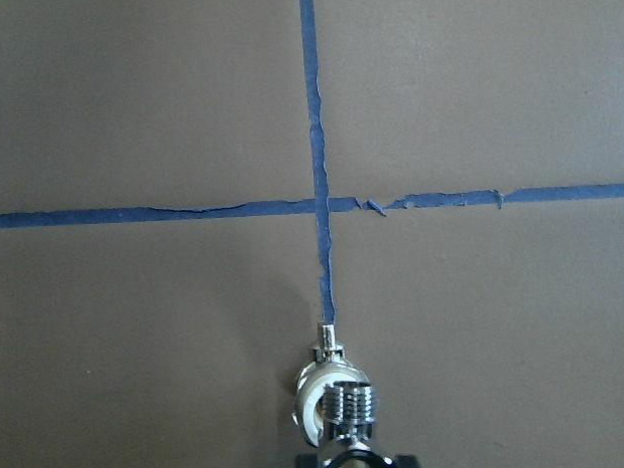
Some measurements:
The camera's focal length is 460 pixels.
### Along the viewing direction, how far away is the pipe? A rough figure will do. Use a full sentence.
The camera is separated from the pipe by 163mm.

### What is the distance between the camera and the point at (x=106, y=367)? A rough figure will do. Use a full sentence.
From the viewpoint of this photo, the point at (x=106, y=367) is 299mm away.

